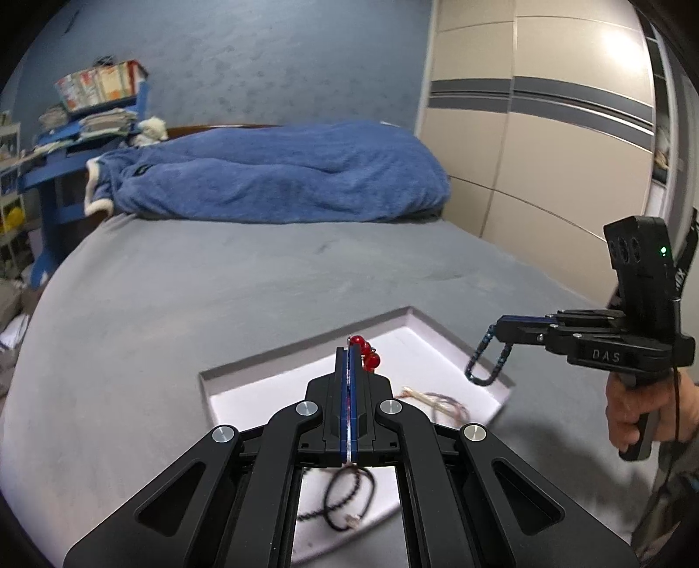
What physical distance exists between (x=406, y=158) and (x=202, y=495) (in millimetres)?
1122

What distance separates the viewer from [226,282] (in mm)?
447

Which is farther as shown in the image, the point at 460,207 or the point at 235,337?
the point at 460,207

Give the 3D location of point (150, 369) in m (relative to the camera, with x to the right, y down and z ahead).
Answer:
(-0.237, 0.096, 0.245)

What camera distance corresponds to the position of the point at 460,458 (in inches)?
2.49

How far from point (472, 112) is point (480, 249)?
1.219 metres

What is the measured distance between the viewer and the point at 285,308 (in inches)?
15.95

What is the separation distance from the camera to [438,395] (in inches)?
11.12

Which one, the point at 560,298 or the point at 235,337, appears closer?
the point at 235,337

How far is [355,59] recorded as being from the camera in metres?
1.343

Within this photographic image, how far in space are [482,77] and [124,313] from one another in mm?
2079

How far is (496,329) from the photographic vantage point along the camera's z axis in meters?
0.191

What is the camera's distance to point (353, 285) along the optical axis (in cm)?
50.3

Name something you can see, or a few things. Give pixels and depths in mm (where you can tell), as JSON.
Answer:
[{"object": "red bead bracelet", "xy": [365, 349]}, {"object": "grey tray", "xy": [305, 349], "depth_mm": 294}, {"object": "wardrobe", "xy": [545, 130], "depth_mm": 948}, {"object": "blue blanket", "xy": [271, 174], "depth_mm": 829}]

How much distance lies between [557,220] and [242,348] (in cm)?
144.7

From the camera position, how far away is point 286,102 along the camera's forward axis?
135.7cm

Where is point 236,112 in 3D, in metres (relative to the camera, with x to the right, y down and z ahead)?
(-0.681, -1.056, 1.252)

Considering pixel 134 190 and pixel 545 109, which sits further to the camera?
pixel 545 109
